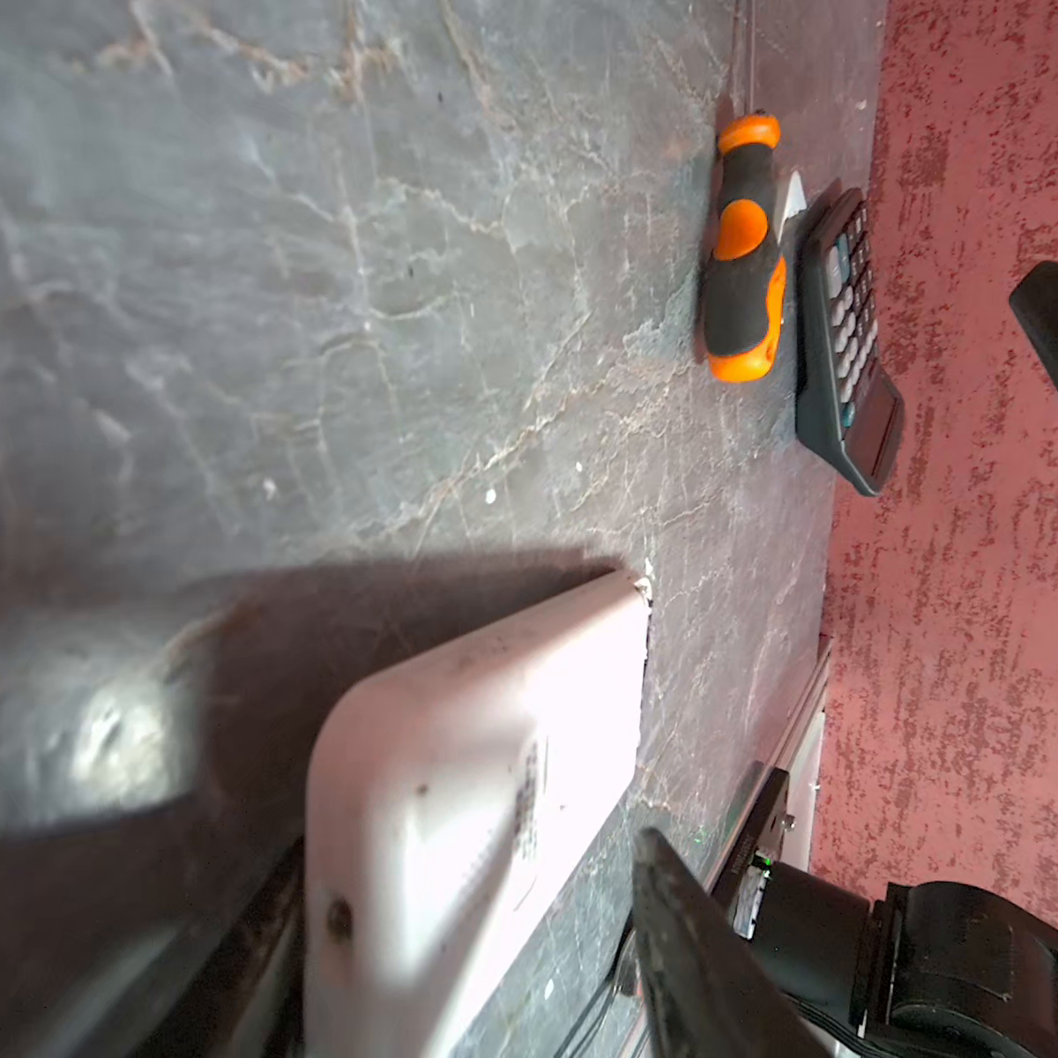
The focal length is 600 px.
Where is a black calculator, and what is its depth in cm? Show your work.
Position in the image: (848, 394)
Opposite edges: (849, 479), (852, 188)
Span in pixels = sqrt((852 - 849)**2 + (479 - 188)**2) = 291 px
True span ~ 15.9 cm
Distance = focal length * true span / span in pixels = 600 * 15.9 / 291 = 32.8 cm
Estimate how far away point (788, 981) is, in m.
0.292
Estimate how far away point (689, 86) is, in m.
0.183
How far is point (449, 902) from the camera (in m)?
0.085
